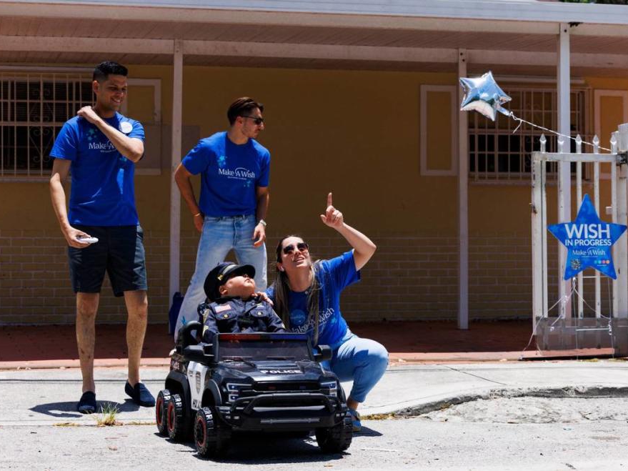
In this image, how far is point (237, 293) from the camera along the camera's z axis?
1103 cm

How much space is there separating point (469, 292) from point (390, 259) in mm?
1119

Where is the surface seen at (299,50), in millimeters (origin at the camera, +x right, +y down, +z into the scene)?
(-156, -2016, 21090)

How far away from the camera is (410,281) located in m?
23.5

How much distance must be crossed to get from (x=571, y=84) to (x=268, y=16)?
296 inches

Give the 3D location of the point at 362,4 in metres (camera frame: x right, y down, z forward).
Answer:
(0.44, -2.09, 17.49)

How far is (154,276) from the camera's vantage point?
22.4 m

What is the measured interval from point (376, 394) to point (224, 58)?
27.4 ft

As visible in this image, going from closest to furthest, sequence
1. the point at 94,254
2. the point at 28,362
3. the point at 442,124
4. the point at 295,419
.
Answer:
1. the point at 295,419
2. the point at 94,254
3. the point at 28,362
4. the point at 442,124

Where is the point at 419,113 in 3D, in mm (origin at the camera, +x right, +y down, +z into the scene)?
(1284, -1475, 23504)

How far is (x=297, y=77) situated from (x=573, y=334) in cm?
680

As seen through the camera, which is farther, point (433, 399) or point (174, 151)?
point (174, 151)

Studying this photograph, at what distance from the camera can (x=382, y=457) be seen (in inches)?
416

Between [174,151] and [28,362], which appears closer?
[28,362]

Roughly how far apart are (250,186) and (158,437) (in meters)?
2.90

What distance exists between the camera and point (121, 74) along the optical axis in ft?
41.5

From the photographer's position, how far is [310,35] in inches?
775

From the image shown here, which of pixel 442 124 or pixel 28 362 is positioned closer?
pixel 28 362

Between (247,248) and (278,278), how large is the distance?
228 centimetres

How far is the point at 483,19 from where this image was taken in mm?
17886

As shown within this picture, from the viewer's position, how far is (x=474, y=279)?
2377 centimetres

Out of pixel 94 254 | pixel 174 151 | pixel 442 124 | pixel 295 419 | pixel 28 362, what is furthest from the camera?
pixel 442 124

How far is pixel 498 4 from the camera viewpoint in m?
17.9
